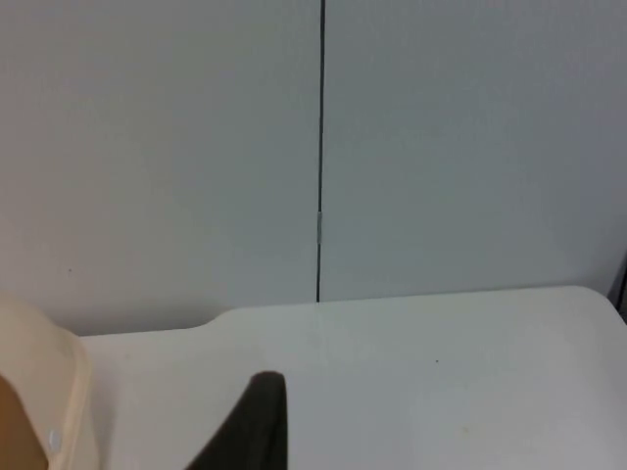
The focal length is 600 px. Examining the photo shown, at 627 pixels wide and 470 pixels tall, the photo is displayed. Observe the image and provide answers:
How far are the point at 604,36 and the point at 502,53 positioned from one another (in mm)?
98

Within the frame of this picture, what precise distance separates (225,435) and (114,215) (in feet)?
1.960

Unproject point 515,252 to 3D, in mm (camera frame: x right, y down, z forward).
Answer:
(252, 0, 744)

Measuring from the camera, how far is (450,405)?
2.110 feet

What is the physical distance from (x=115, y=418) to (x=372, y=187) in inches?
14.47

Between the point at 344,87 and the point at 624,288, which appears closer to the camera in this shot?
the point at 344,87

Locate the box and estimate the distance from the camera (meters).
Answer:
(39, 392), 0.434 meters

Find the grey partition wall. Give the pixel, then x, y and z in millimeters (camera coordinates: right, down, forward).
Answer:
(441,147), at (135, -110, 627)

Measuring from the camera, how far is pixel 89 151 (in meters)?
0.592

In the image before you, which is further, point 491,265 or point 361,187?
point 491,265

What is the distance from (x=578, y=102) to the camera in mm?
610

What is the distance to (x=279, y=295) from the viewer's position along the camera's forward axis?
0.752 metres

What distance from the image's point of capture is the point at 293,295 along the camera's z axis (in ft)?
2.476

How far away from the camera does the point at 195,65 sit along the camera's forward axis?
54.3 centimetres

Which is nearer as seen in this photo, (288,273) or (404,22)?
(404,22)

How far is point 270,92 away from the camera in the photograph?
567mm

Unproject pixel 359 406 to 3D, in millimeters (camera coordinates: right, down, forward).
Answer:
(50, 166, 642)

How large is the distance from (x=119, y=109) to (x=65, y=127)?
0.186ft

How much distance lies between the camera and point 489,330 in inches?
28.88
